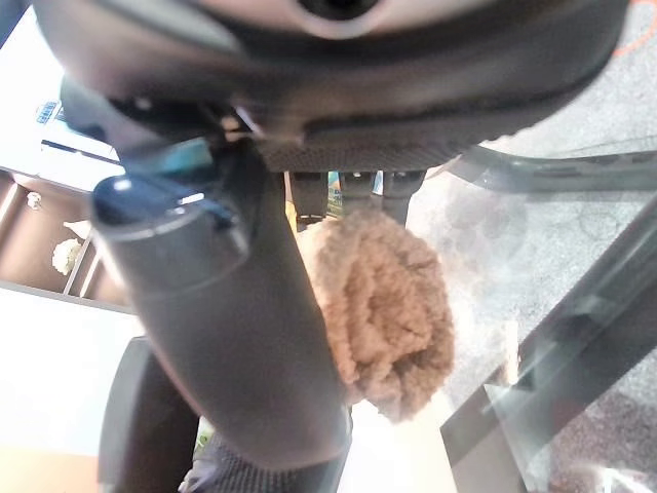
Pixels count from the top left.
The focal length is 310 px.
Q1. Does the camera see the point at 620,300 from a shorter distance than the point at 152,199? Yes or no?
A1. No.

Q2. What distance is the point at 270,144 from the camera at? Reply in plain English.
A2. Its depth is about 2.4 inches.

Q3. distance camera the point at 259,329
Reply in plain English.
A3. 2.8 inches, roughly.

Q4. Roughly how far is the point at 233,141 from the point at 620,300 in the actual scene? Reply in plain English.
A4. Somewhere around 10.9 inches.

